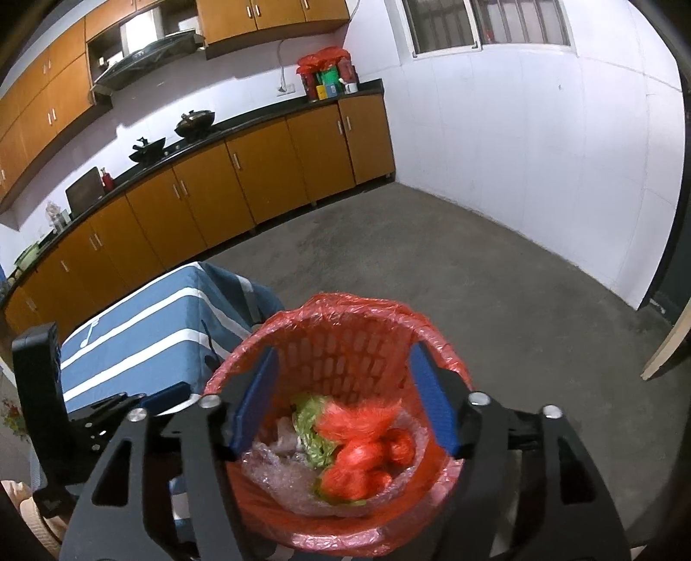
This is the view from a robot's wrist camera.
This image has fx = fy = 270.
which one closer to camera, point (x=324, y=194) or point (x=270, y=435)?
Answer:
point (x=270, y=435)
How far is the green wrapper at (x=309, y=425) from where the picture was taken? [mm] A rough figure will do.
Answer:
325
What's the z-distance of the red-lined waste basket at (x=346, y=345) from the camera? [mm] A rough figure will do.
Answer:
355
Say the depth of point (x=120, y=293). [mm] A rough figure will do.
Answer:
1487
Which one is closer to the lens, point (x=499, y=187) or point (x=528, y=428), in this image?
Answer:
point (x=528, y=428)
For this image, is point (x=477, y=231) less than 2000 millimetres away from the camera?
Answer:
yes
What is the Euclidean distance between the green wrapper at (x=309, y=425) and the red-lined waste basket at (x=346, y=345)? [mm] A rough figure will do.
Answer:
125
